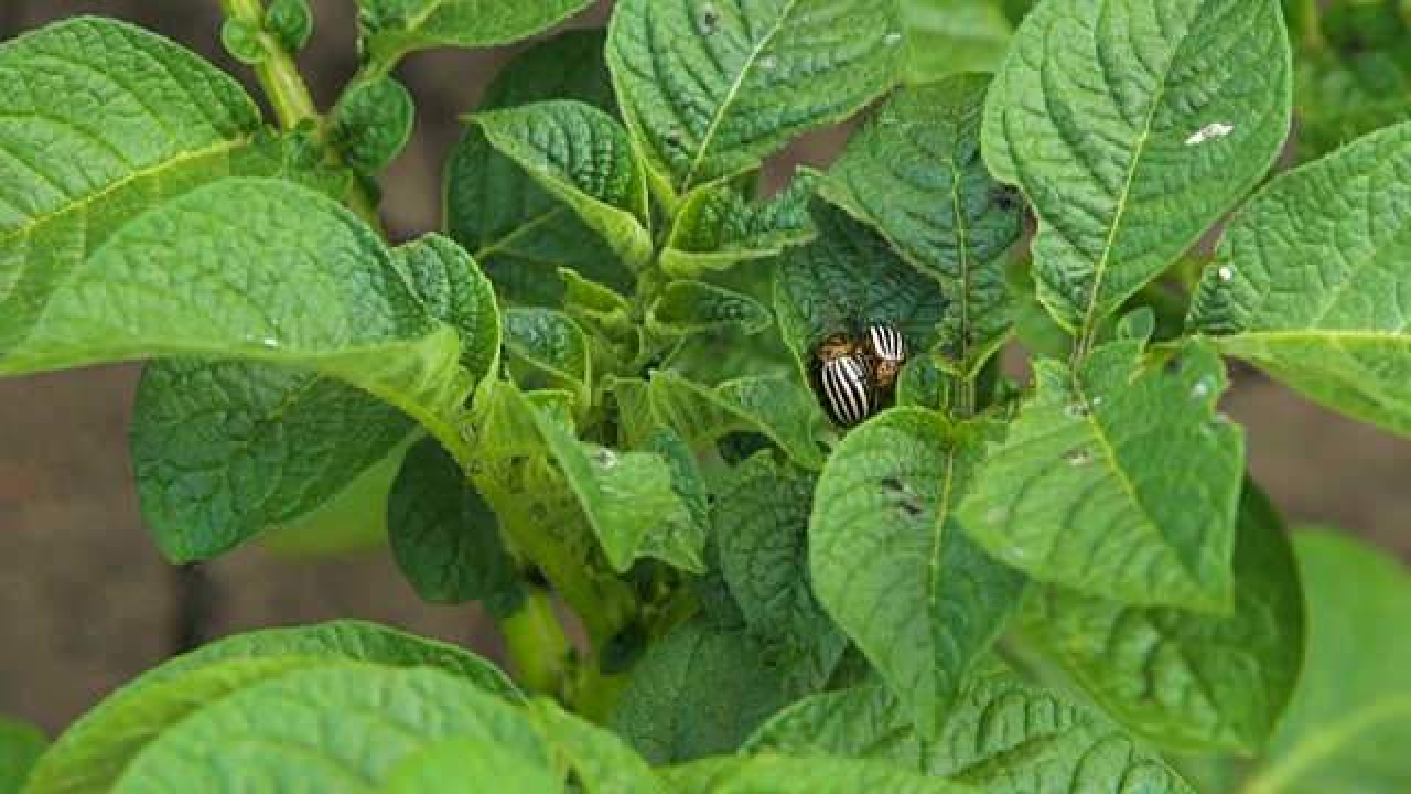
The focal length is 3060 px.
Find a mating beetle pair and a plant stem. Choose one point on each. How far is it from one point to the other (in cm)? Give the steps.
Mating beetle pair: pixel (860, 371), depth ≈ 40.5 cm
Plant stem: pixel (539, 645), depth ≈ 46.9 cm
Difference in the image plane ≈ 6.2 cm
Depth difference = 46.9 - 40.5 = 6.4 cm
Straight-line distance = √(difference in the image plane² + depth difference²) = √(6.2² + 6.4²) = 8.9 cm
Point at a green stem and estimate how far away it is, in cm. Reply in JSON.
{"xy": [545, 554], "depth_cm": 41.1}
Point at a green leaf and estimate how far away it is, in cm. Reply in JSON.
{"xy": [334, 651], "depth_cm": 37.9}
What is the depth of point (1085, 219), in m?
0.40
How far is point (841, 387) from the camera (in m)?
0.41
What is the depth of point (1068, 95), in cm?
40.2
